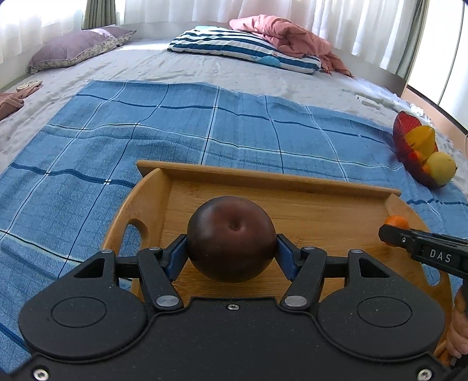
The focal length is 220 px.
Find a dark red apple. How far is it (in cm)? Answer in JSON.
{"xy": [231, 234], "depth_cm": 12.3}
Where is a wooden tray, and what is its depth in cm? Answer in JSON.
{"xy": [337, 217], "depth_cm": 23.7}
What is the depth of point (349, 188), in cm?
26.0
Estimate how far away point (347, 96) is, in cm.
72.2
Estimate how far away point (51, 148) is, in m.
0.247
